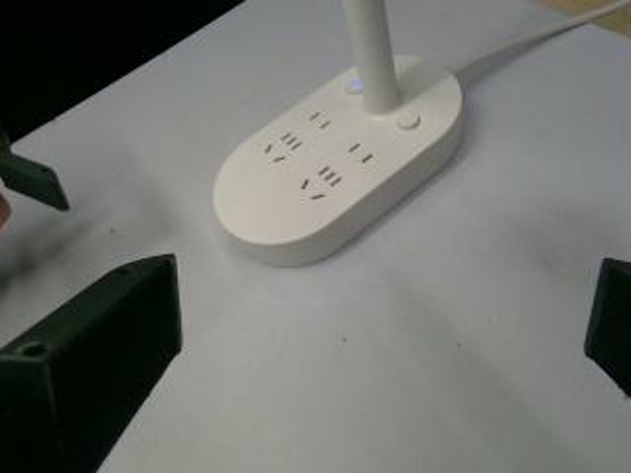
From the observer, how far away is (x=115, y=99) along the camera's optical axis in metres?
0.433

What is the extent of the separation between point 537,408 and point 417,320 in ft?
0.228

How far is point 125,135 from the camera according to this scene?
397 millimetres

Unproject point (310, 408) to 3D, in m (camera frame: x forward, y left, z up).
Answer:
(0.221, 0.002, -0.089)

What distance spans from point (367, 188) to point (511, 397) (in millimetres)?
131

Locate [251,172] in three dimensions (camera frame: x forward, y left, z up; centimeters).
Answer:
(28.2, 4.1, 4.2)

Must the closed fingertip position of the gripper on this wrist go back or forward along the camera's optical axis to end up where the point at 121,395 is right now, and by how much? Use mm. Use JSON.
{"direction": "back", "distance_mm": 43}

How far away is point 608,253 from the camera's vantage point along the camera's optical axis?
0.217m

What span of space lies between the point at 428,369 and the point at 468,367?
1.9 cm

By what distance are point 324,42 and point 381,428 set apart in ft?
1.074

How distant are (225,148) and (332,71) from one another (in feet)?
0.366

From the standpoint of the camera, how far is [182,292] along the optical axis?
0.934ft

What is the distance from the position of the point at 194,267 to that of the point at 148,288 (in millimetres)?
227

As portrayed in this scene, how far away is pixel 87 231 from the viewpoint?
13.50 inches

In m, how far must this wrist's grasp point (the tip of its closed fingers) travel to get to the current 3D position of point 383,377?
0.127

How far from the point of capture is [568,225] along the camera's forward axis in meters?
0.232

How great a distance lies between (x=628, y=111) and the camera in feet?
0.851

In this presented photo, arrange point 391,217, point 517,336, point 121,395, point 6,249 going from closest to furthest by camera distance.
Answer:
point 121,395 → point 517,336 → point 391,217 → point 6,249

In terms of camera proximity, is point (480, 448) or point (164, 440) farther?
point (164, 440)

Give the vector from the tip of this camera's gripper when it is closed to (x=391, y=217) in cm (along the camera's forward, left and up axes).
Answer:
(15.7, -3.3, 1.8)

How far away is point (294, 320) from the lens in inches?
9.86

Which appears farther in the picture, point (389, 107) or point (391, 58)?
point (389, 107)

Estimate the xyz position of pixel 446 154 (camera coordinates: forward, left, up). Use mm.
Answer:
(268, -83, 52)

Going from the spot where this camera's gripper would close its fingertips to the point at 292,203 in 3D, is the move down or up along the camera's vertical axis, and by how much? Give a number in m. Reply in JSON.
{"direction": "up", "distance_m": 0.026}

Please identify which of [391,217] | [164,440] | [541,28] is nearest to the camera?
[164,440]

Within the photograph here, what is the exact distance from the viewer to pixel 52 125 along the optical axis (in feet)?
1.442

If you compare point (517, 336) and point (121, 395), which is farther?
point (517, 336)
